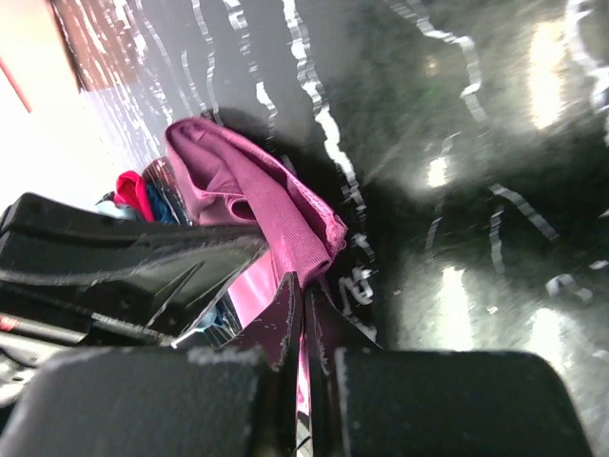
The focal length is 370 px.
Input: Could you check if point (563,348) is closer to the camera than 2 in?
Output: nope
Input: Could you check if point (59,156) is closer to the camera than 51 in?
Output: yep
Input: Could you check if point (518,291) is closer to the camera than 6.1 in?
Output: yep
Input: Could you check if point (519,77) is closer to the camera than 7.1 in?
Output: yep
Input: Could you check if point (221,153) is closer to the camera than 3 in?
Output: nope
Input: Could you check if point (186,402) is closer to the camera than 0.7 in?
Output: nope
